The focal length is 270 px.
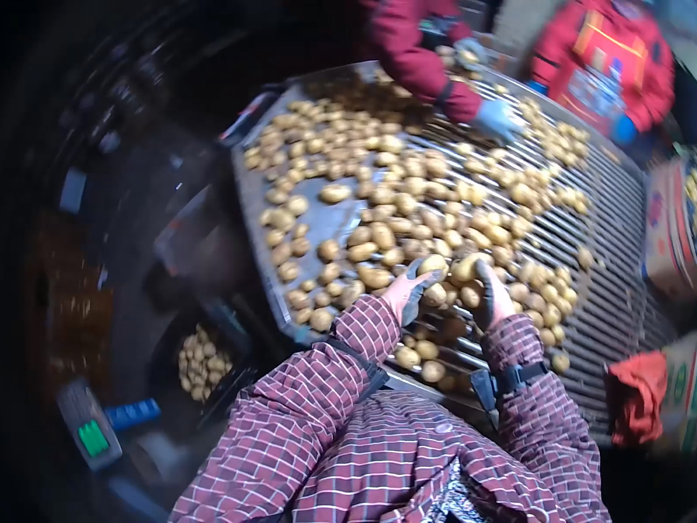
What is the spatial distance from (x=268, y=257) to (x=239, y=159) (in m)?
0.29

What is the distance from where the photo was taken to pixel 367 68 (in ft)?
2.30

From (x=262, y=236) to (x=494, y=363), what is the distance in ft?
1.74

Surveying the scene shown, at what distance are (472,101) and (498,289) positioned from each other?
42.6cm

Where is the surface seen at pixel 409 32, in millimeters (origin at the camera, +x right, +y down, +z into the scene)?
(111, -492, 406)

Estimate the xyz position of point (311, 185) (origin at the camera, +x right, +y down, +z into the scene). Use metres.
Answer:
(-0.097, -0.192, 0.665)

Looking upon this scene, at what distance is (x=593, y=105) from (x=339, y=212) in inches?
45.12

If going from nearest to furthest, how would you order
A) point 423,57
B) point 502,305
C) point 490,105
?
point 502,305 < point 423,57 < point 490,105

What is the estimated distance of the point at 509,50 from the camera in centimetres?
88.5

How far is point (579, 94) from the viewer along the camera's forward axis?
0.62 metres

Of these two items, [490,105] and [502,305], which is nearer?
[502,305]

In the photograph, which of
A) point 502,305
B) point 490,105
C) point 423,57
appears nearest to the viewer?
point 502,305

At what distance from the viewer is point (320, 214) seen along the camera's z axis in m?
0.61

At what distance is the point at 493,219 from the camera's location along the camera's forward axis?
1.779ft

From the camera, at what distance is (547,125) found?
59.9cm

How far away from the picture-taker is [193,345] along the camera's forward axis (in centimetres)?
77.8

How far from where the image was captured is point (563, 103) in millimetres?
702

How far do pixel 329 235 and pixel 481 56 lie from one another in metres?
0.73

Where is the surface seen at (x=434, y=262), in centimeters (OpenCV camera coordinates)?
(14.3, 0.2, 43.4)

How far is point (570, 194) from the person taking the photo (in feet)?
1.76

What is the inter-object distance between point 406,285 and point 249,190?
1.485ft
